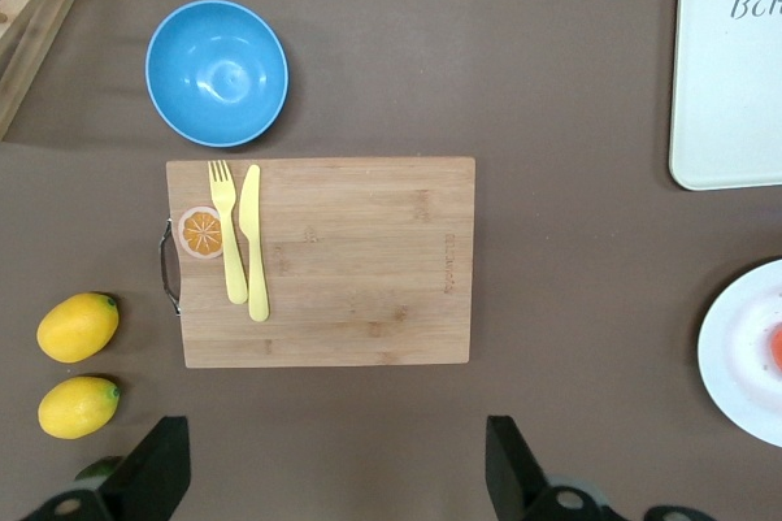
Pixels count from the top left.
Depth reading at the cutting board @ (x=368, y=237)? The distance from the camera to the cutting board is 552 mm.
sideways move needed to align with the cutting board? To be in line with the cutting board, the fingertips should slide 7 mm to the right.
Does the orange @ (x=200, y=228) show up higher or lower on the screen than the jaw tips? In the picture, the orange @ (x=200, y=228) appears higher than the jaw tips.
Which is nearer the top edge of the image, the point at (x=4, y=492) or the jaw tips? The jaw tips are closer to the top edge than the point at (x=4, y=492).
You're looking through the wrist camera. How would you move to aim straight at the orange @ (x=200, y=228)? Lining the jaws up with the orange @ (x=200, y=228) requires a translation of 173 mm to the left and 38 mm up.
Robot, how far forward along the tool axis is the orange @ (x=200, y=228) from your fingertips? The forward offset of the orange @ (x=200, y=228) from the gripper's fingertips along the approach axis is 382 mm.
